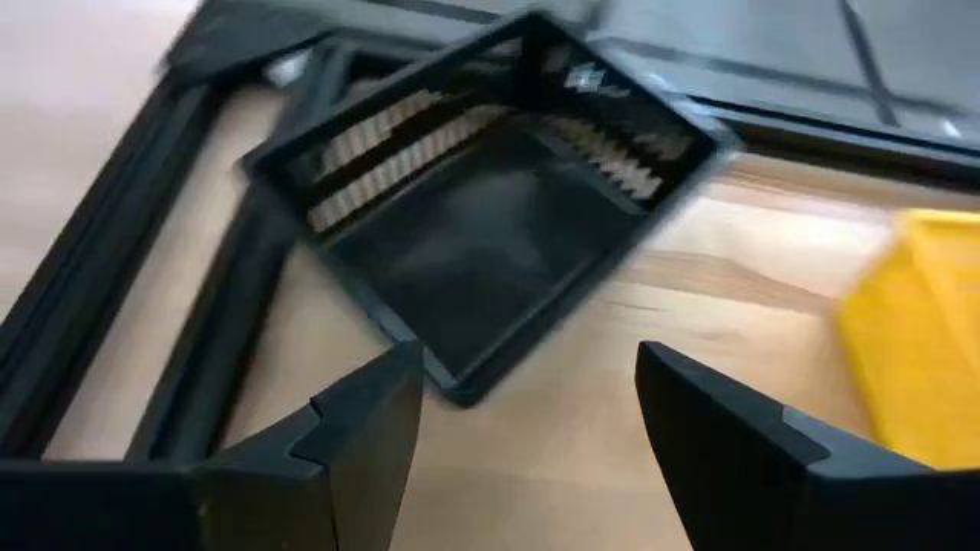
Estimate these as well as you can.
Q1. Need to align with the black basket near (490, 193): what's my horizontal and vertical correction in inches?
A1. left by 0.5 inches, up by 0.5 inches

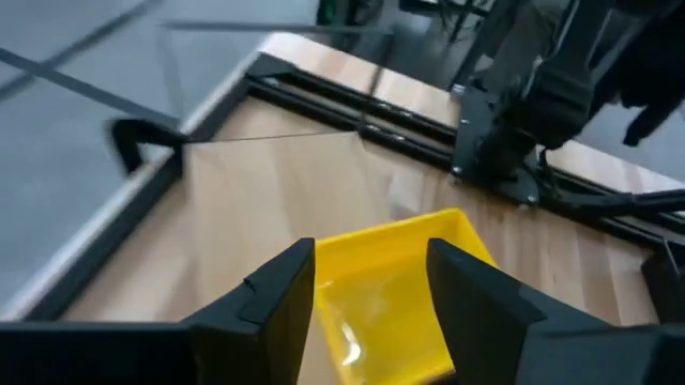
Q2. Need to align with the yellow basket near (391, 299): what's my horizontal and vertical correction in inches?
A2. right by 1.2 inches, down by 5.5 inches

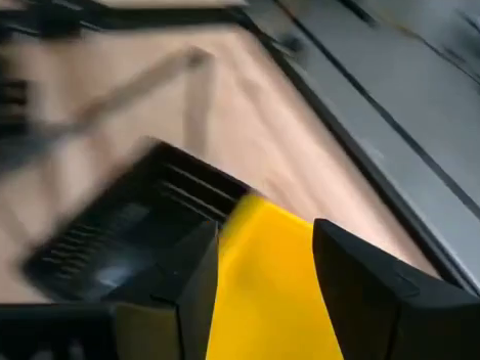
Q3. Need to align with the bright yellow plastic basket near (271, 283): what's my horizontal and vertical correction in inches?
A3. right by 0.7 inches, down by 5.3 inches

